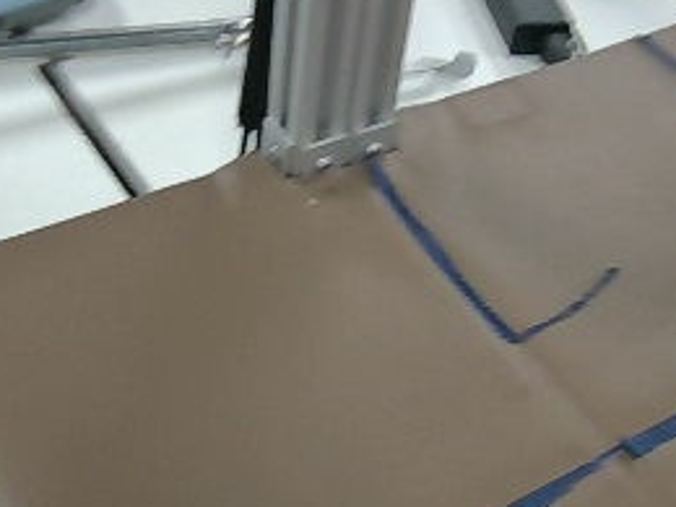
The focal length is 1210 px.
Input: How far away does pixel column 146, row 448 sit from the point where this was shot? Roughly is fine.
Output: About 50 cm.
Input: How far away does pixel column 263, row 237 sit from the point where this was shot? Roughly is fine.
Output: About 59 cm.
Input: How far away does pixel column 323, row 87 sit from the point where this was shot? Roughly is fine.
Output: About 58 cm.
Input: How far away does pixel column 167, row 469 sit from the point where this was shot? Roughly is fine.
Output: About 50 cm.
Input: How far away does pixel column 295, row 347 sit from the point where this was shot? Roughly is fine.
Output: About 55 cm.
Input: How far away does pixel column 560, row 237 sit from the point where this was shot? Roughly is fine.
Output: About 62 cm.
